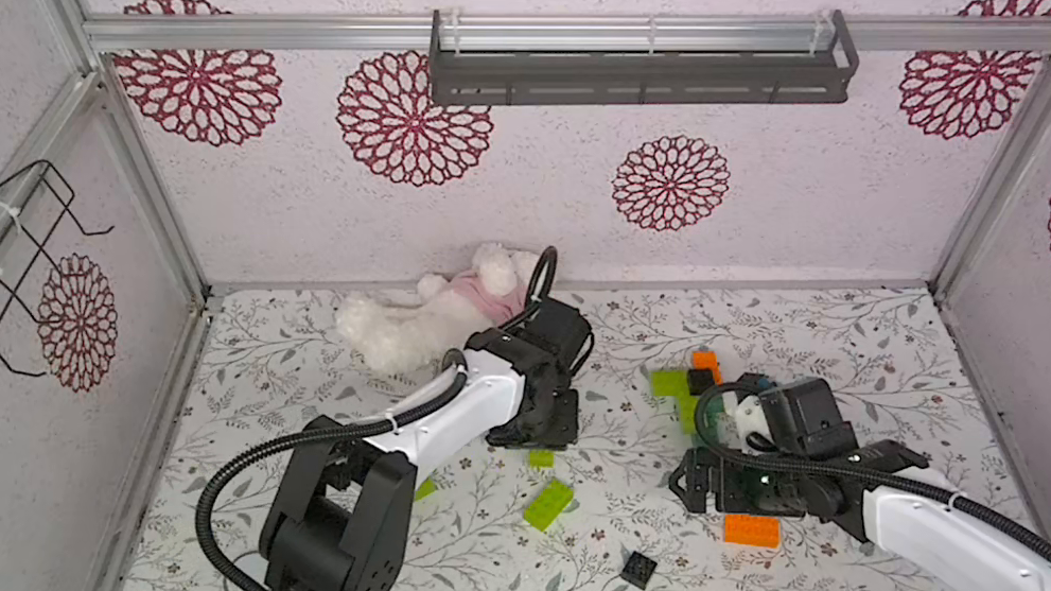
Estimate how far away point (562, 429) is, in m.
0.900
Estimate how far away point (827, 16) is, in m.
0.931
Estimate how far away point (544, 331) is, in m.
0.814
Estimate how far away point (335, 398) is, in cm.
110.6
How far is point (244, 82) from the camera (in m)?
1.013
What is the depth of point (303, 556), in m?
0.575
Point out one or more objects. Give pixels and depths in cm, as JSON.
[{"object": "black lego block", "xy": [638, 570], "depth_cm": 92.2}]
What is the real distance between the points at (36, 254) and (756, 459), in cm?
77.1
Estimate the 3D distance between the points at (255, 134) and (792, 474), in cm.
81.6
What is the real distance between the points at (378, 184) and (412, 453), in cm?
65.0
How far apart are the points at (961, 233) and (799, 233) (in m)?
0.238
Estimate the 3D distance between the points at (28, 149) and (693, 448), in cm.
78.5
